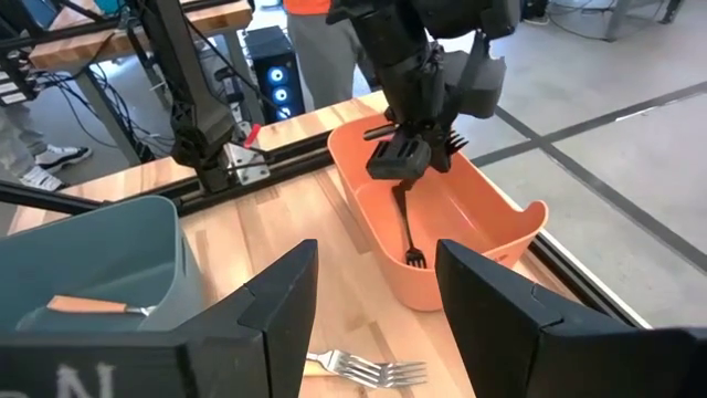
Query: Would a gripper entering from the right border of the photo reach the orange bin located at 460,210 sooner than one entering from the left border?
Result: Yes
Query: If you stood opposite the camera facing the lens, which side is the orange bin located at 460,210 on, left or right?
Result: Left
